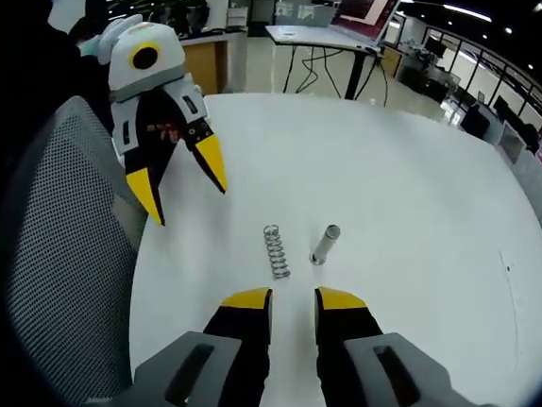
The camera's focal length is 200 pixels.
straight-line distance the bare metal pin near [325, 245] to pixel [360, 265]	2.6 in
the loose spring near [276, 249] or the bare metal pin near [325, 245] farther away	The loose spring
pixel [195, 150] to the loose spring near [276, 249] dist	4.8 in
